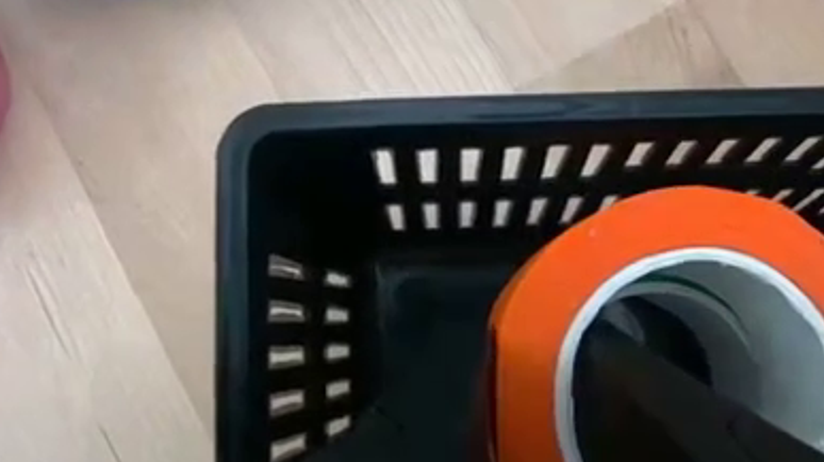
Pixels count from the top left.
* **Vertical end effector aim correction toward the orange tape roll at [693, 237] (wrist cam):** up
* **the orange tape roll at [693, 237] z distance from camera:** 9.2 cm
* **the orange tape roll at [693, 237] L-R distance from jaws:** right: 1.8 cm
